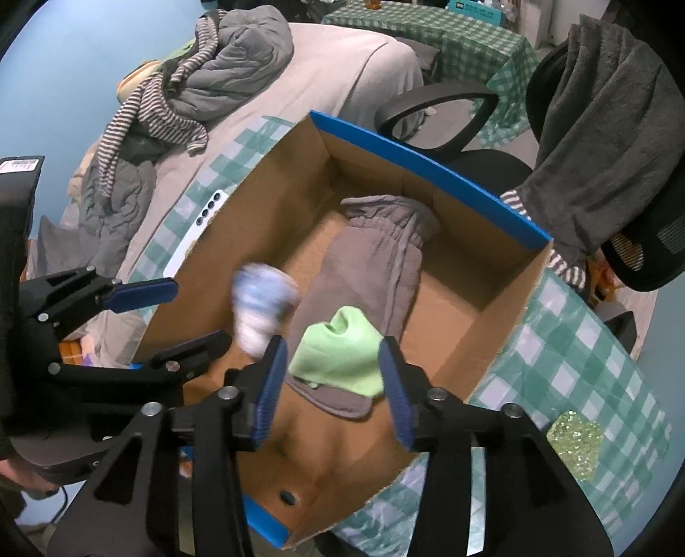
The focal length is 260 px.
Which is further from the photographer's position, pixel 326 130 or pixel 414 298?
pixel 414 298

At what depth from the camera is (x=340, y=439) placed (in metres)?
0.24

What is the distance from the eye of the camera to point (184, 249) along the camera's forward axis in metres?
0.35

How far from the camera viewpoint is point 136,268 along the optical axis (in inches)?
14.26

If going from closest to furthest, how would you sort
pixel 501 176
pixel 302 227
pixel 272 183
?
pixel 272 183, pixel 302 227, pixel 501 176

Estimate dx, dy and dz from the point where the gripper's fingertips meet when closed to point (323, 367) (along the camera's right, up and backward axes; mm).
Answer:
(-8, -35, -75)

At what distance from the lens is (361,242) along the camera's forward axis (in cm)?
22.1

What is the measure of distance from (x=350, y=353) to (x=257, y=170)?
0.556ft

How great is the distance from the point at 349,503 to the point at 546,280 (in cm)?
28.0

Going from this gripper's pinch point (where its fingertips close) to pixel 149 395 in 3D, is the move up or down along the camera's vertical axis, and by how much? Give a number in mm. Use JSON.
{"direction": "down", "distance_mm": 17}

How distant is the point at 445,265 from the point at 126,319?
100.0 centimetres

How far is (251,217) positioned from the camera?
23.9 centimetres

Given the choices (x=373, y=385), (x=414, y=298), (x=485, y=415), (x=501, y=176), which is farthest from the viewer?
(x=501, y=176)

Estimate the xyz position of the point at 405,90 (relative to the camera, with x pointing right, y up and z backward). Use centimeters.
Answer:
(29.5, 74.6, -82.9)

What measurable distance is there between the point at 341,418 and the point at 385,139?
10.17 inches

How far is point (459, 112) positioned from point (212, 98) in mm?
1159

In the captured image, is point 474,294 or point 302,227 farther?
point 302,227

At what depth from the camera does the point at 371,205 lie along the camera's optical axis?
0.725 feet

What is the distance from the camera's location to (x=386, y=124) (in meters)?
0.41

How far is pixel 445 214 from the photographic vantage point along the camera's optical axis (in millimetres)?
206

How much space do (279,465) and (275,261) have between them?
0.23m

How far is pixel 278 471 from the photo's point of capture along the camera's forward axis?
0.708ft

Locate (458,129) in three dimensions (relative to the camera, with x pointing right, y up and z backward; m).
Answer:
(0.618, 0.726, -1.036)

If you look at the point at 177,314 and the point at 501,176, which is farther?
the point at 501,176

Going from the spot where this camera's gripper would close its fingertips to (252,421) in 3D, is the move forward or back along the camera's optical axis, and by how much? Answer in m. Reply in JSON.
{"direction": "back", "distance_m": 0.059}

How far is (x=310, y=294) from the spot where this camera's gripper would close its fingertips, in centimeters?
11.4

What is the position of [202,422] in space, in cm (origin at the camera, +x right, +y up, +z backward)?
(-3.9, -4.3, -6.4)
